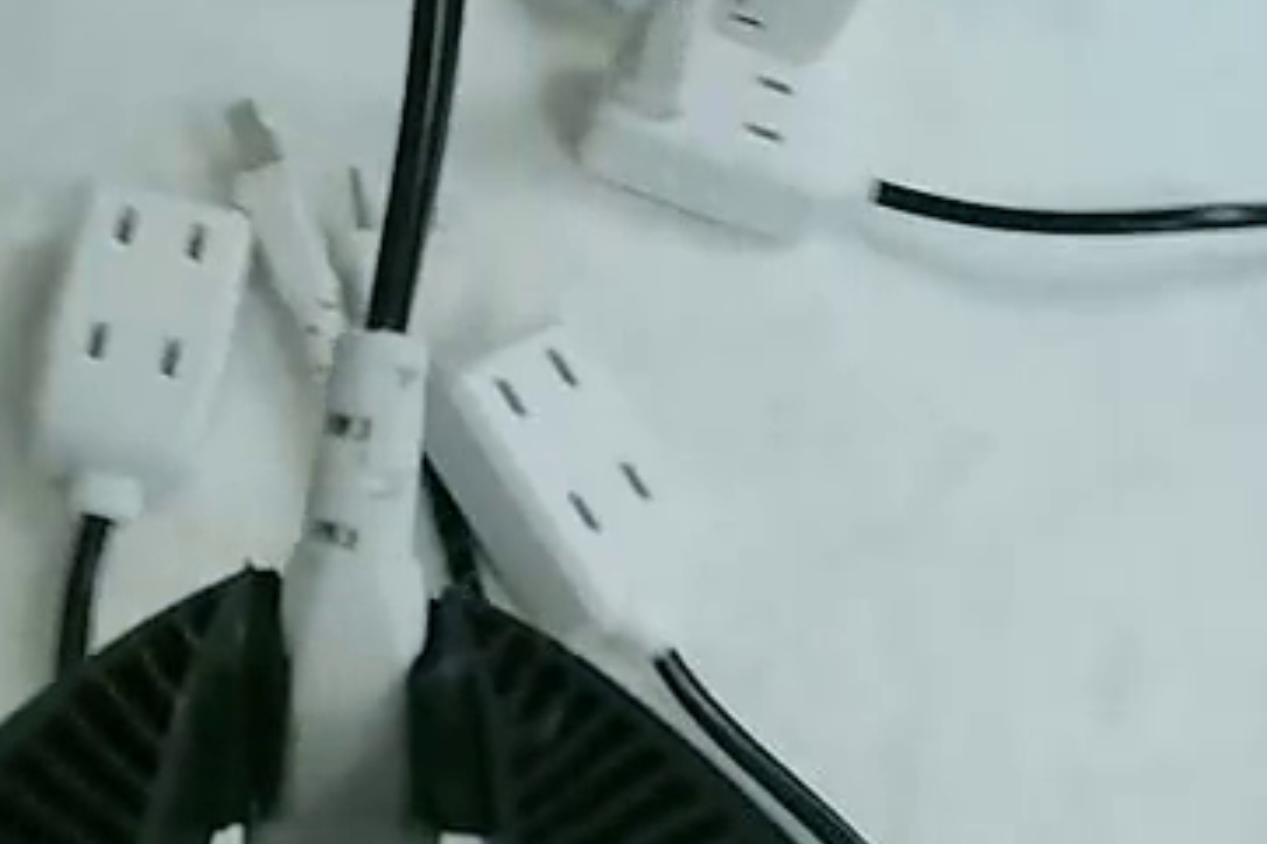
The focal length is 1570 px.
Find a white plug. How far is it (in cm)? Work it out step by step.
Location: (152, 281)
Edges: (98, 513), (173, 196)
Size in the image = √((173 - 98)² + (513 - 196)²) = 326 px
Actual size ≈ 5.6 cm
Depth = focal length × actual size / size in the image = 1570 × 5.6 / 326 = 27.0 cm
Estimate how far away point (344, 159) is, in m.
0.301
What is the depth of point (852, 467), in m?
0.294
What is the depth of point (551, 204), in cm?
30.6
